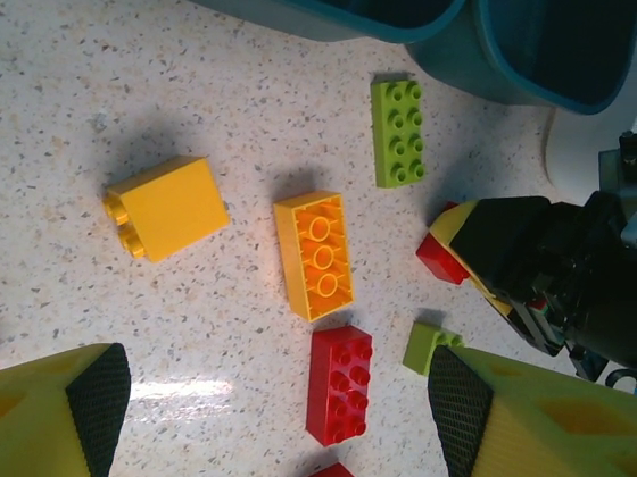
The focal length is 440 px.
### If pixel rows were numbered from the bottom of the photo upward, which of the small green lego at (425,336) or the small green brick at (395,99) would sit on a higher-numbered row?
the small green brick

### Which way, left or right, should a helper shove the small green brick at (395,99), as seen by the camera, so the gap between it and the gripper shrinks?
left

